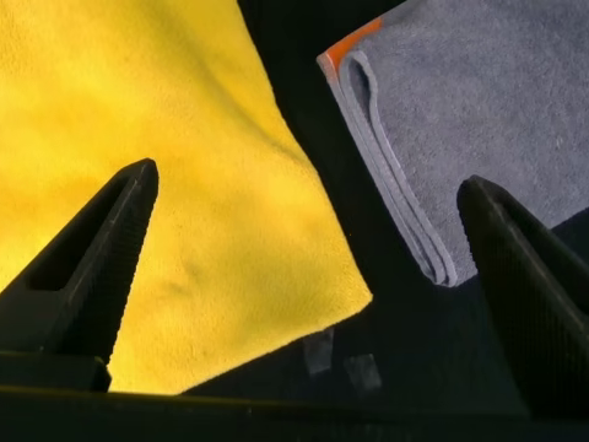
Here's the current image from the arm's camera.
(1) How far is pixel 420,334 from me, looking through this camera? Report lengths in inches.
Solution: 10.8 in.
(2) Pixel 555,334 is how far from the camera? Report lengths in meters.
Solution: 0.082 m.
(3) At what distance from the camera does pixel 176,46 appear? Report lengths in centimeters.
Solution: 21.5 cm.
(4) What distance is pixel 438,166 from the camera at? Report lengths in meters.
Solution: 0.260 m.
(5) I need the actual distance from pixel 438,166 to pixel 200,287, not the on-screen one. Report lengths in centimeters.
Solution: 16.7 cm.
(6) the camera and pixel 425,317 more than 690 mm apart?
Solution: No.
